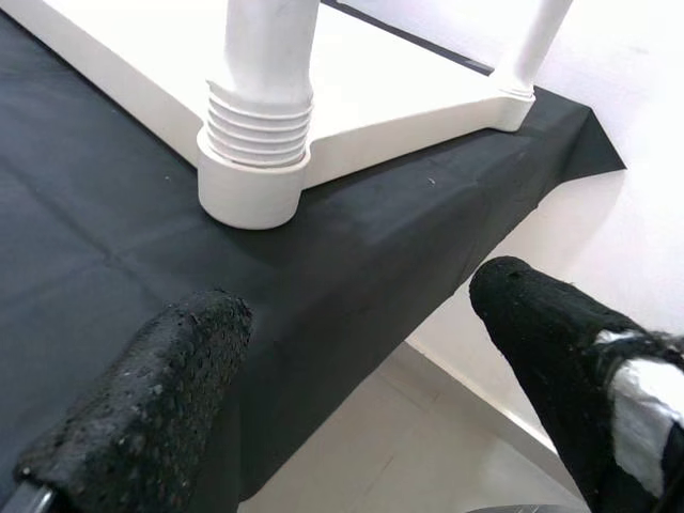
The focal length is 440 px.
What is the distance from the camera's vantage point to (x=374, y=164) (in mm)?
314

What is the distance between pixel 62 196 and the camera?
0.202m

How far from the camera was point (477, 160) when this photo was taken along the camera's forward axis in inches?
15.19

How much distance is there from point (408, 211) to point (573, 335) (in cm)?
21.6

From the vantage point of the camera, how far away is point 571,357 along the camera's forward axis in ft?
0.227

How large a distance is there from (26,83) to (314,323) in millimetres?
241

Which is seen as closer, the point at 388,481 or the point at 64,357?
the point at 64,357

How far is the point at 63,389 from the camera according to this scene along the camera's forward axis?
0.134 m

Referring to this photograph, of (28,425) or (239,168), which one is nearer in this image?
(28,425)

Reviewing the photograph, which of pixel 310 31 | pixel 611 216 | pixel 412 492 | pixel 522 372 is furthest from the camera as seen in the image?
pixel 412 492

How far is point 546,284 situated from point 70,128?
0.264 m

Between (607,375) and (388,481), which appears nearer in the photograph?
(607,375)

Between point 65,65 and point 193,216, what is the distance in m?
0.190

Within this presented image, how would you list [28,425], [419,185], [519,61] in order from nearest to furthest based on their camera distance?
1. [28,425]
2. [419,185]
3. [519,61]

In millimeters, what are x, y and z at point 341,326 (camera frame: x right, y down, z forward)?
(-2, 36, 224)

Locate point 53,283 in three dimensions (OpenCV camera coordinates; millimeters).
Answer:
(-109, 10, 164)

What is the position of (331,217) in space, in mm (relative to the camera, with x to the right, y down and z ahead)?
(-8, -22, 245)

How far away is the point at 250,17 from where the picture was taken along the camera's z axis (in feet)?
0.534

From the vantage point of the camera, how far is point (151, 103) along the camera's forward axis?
0.254 meters

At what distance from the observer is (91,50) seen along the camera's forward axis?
0.936 ft

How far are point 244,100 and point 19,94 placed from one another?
0.584ft

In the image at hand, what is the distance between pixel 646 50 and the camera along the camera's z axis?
1.879ft

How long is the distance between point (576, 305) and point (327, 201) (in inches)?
7.74
